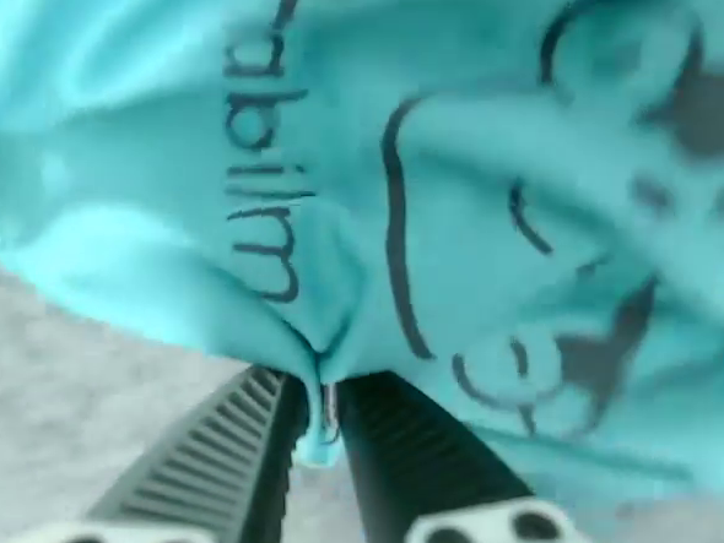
Prompt: Please tell me the depth of the point at 96,430 as seen from the camera. Give it in centimeters. Just the number.
Response: 16.9

Prompt: From where this photo was taken, how far away is the point at 702,520 (centimeters)? Just the number.
Response: 21.1

Prompt: How far into the scene is the point at 55,504, counting from the camera (centimeters)? Just the number.
Response: 18.5

Prompt: Which object, the point at 443,450 or the point at 31,487, has more distance to the camera?
Response: point at 31,487

Prompt: Along the viewing direction, how far away is the point at 411,429 (centimeters)? Just the number.
Response: 10.0

Prompt: Find the distance between the point at 674,514 and the camera. Give it in centimeters. Just the number.
Response: 20.8

